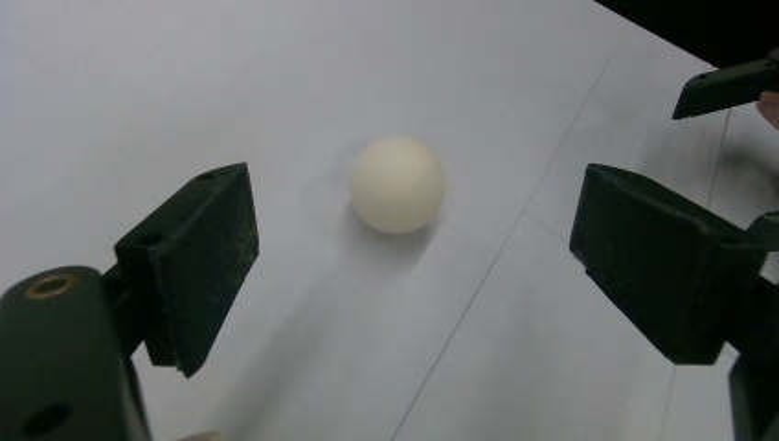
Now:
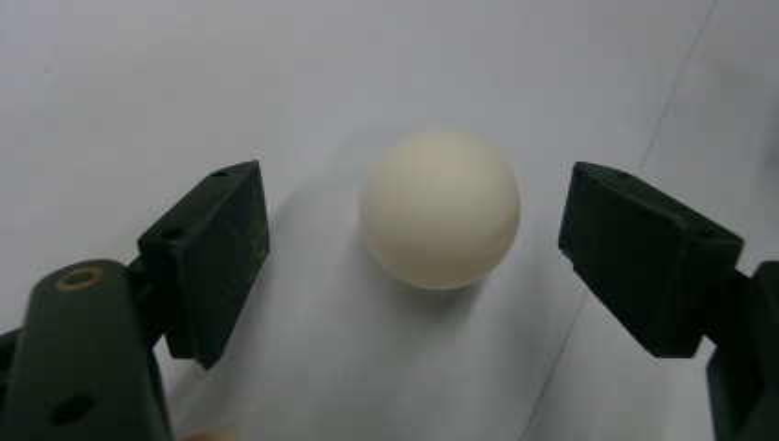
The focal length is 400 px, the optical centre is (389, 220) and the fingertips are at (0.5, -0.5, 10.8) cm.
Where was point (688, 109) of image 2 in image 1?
[583, 134]
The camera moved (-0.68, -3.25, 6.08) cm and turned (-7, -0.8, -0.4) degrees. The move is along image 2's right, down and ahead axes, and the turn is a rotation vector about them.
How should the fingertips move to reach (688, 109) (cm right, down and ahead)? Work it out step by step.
In image 1: (583, 134)
Lens distortion: small
With the camera's turn undone = (583, 134) rotated by (7, 0.8, 0.4) degrees = (598, 82)
Disparity in x = 598 − 688 = -90 px
Pixels from centre = 598 − 389 = 209 px
Depth = (focal length × move right − pixels from centre × move ahead) / disparity = (400 × (-0.68) − 209 × 6.08) / (-90) = (-272 − 1270.72) / (-90) = -1542.72 / (-90) = 17.1 cm
Right of the camera = (x − centre x) × depth / focal length = (688 − 389) × 17.1 / 400 = 12.8 cm
Down from the camera = (y − centre y) × depth / focal length = (109 − 220) × 17.1 / 400 = -4.7 cm
From the fingertips = (right, down, depth) − fingertips = (12.8, -4.7, 17.1) − (0.5, -0.5, 10.8) = (12.3, -4.2, 6.3) cm
Between the fingers? no
